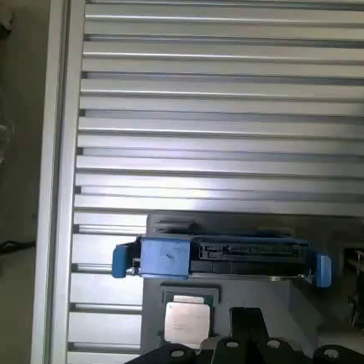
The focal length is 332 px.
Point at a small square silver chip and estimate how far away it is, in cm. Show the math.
Pixel: (187, 320)
Endpoints: (165, 320), (210, 323)
Size in pixels = sqrt((210 - 165)^2 + (323 - 320)^2) = 45 px
Physical size ≈ 4.1 cm
Distance from the camera = focal length * physical size / size in pixels = 332 * 4.1 / 45 = 30.2 cm
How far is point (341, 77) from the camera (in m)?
0.332
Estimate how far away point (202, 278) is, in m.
0.320
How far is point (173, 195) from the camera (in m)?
0.332
